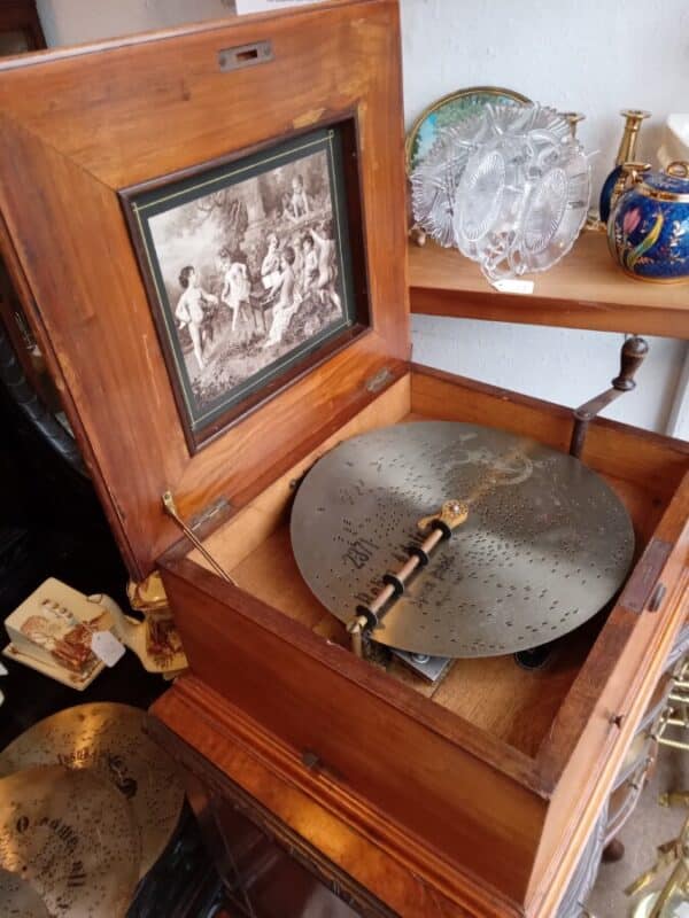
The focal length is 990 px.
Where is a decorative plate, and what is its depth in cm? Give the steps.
Pixel: (453, 117)
Endpoints: (404, 146), (511, 90)
Size in the image = sqrt((511 - 404)^2 + (146 - 90)^2) = 121 px
True size: about 19.6 cm
Distance from the camera = focal length * true size / size in the image = 990 * 19.6 / 121 = 160.4 cm
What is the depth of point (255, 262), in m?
1.100
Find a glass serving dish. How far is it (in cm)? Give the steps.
Pixel: (504, 191)
Endpoints: (415, 214), (589, 168)
Size in the image = sqrt((589 - 415)^2 + (214 - 168)^2) = 180 px
True size: about 27.1 cm
Distance from the camera = focal length * true size / size in the image = 990 * 27.1 / 180 = 149.1 cm
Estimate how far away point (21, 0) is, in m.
1.742
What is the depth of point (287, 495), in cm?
119.2
